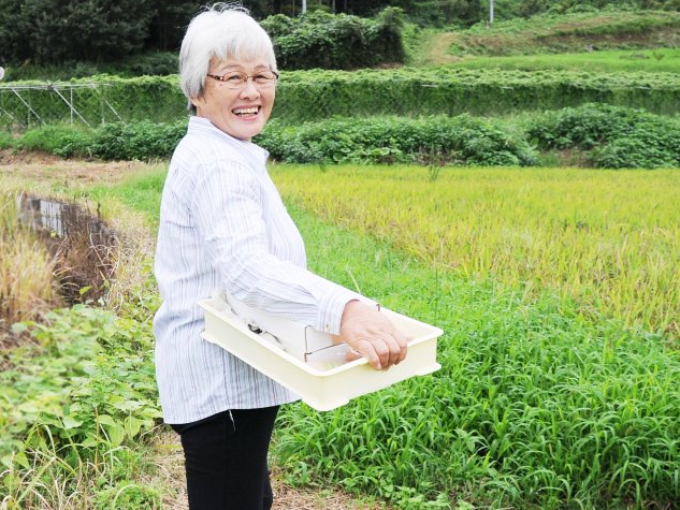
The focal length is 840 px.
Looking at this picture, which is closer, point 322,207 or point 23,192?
point 23,192

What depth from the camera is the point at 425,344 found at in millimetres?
1536

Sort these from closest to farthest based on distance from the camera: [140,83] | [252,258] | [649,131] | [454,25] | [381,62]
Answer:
[252,258], [649,131], [140,83], [381,62], [454,25]

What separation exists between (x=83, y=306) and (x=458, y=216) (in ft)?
12.5

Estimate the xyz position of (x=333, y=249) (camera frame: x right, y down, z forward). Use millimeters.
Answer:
(-42, -36, 5659)

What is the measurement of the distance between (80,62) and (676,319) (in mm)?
29864

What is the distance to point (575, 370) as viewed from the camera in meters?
3.26

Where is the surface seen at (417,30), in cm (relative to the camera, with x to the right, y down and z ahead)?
(321, -930, 3460)

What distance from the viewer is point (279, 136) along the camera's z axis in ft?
46.0

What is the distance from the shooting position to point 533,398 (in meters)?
3.18

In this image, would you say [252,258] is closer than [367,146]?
Yes

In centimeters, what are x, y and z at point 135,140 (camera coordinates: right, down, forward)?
(-352, -198, 1453)

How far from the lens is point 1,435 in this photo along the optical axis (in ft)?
8.16

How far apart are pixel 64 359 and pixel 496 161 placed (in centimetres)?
1123

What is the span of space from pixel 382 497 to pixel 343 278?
2.05 m

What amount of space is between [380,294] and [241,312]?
2.92m

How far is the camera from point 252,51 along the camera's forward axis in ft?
5.45

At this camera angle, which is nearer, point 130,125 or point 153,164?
point 153,164

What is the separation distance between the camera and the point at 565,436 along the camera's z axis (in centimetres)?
294

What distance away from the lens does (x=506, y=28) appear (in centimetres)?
3650

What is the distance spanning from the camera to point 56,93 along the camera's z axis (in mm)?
18669

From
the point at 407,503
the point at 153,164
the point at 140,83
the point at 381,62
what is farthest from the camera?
the point at 381,62

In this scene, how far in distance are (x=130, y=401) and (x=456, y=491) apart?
4.11 ft
